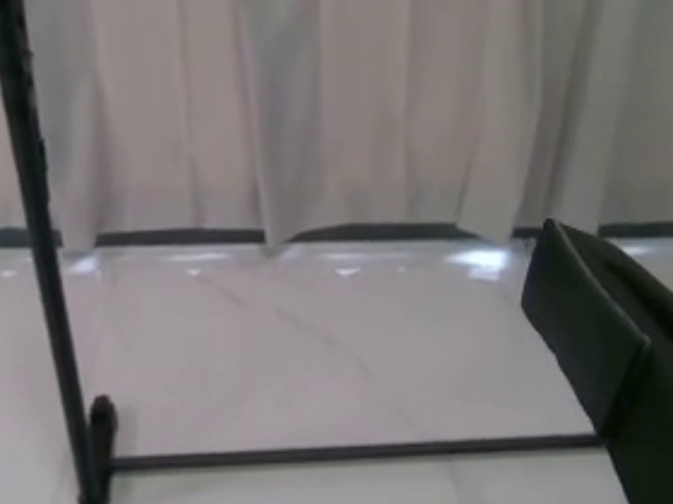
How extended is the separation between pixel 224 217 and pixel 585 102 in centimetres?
65.9

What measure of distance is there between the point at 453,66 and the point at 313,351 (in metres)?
0.568

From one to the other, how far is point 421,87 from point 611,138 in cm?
32.3

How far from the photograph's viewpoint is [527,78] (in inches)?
55.27

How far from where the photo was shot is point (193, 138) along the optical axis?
1447 millimetres

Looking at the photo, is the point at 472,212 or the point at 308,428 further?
the point at 472,212

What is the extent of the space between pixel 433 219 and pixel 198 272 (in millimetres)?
468

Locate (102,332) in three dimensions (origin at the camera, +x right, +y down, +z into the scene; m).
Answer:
(-0.397, 0.138, 1.286)

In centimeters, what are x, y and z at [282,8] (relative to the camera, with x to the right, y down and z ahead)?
(-9.4, -41.1, 133.4)

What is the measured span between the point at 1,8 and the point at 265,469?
0.696 m

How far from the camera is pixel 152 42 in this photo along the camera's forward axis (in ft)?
4.388

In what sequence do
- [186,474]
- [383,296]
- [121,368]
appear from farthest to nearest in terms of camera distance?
[383,296] → [121,368] → [186,474]

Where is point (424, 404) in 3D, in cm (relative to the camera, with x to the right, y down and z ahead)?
(12.2, 22.4, 118.6)

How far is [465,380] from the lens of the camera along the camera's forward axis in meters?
1.236

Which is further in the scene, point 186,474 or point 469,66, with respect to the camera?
point 469,66

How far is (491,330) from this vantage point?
4.456 feet

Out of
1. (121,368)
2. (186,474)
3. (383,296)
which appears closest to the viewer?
(186,474)

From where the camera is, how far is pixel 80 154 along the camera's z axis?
1.386 m

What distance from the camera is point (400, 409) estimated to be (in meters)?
1.172

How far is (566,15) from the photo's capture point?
1365mm

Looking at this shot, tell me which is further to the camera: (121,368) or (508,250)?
(508,250)

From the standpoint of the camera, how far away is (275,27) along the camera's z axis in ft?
4.412

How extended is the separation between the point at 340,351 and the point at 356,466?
256mm
